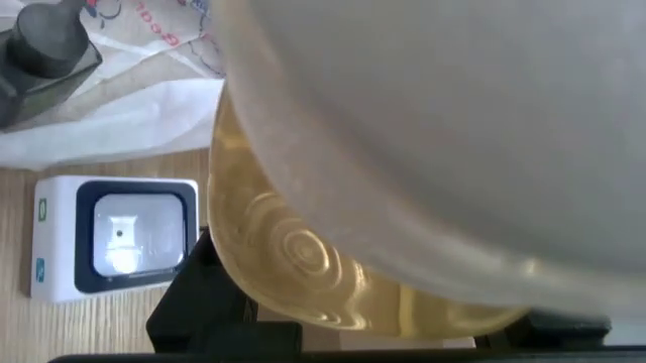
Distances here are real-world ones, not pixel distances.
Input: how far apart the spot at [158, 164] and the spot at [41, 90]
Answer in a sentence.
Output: It comes to 0.151 meters.
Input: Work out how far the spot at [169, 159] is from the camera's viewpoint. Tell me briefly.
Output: Estimated at 0.355 meters.
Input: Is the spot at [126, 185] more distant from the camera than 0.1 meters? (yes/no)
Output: yes
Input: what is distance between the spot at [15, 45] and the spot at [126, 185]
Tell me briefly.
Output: Roughly 0.114 meters.
